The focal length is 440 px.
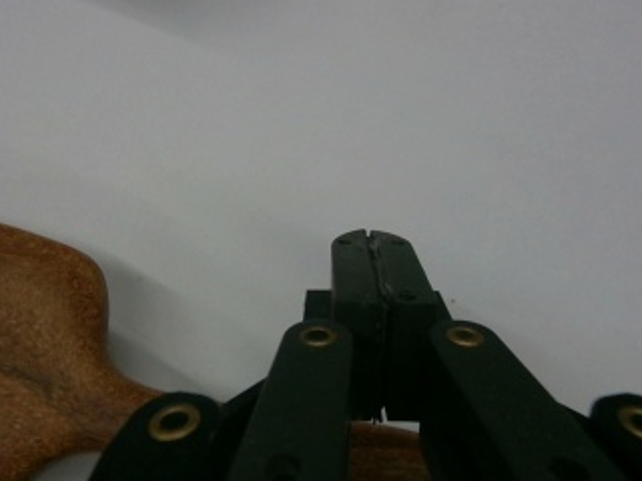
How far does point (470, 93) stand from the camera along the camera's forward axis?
20.8cm

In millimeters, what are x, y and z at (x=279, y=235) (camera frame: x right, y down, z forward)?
(-16, -2, 169)

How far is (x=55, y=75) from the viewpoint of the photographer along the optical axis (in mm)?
218

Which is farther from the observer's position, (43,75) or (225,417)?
(43,75)

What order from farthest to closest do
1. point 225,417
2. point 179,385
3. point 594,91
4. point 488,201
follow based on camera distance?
1. point 594,91
2. point 488,201
3. point 179,385
4. point 225,417

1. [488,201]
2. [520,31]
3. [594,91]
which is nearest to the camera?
[488,201]

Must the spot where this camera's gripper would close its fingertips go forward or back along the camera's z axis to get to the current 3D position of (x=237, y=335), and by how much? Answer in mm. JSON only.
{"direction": "forward", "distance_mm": 37}

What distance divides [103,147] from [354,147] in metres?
0.110

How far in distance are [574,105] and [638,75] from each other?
0.045 metres

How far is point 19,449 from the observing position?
106mm

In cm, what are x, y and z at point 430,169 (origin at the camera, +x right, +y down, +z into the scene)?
(4.7, -3.0, 18.5)

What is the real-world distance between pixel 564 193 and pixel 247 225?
0.130m

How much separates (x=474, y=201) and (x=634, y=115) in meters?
0.098

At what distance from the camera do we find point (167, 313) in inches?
6.04

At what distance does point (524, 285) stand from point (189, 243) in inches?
4.94

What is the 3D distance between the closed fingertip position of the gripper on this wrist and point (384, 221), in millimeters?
63

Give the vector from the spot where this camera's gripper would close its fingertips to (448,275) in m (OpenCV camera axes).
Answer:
(0.036, 0.007, 0.047)

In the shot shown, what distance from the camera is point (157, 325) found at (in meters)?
0.151

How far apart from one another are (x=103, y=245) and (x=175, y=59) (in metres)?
0.110

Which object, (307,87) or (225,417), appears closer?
(225,417)

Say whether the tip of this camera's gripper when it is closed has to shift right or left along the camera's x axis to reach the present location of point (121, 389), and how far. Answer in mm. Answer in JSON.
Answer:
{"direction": "left", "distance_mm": 62}

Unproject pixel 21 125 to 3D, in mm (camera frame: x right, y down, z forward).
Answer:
(-137, -53, 200)

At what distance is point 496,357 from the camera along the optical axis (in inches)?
2.60

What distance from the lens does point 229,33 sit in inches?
9.22

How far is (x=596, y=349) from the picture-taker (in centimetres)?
14.5

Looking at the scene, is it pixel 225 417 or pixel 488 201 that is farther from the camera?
pixel 488 201

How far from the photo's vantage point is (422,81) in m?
0.213
